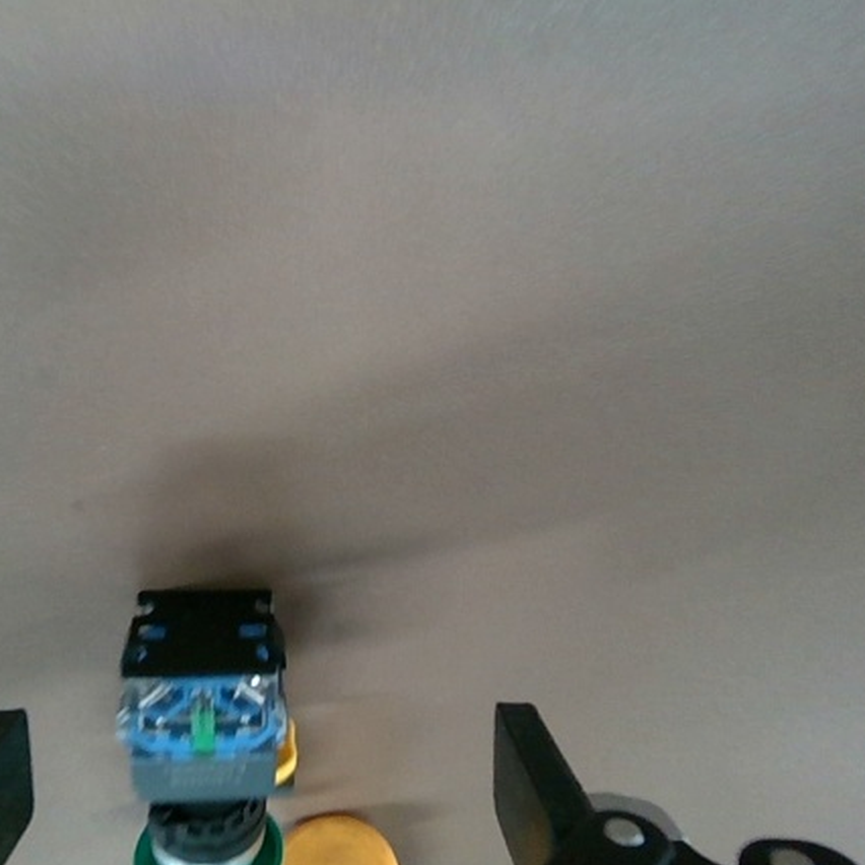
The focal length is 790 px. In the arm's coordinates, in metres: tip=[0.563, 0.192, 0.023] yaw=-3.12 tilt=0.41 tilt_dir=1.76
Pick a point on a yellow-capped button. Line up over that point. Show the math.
Yellow-capped button: pixel (340, 861)
Going straight down, the gripper lands at: (267, 703)
Offset right in the image: about 0.016 m
Offset up in the image: about -0.077 m
Image right, in the arm's axes = (cos(yaw), sin(yaw)) = (cos(-3.12), sin(-3.12)) = (-1.000, -0.022)
Image up, in the arm's axes = (-sin(yaw), cos(yaw)) = (0.022, -1.000)
Move = offset right * image right + offset up * image up = 0.016 * (-1.000, -0.022) + (-0.077) * (0.022, -1.000) = (-0.018, 0.077) m
Goal = tip + move = (0.563, 0.192) + (-0.018, 0.077) = (0.545, 0.269) m
Distance to move = sqrt((-0.018)^2 + 0.077^2) = 0.079 m
Lined up already (within 0.02 m)? 0.079 >= 0.02, so no
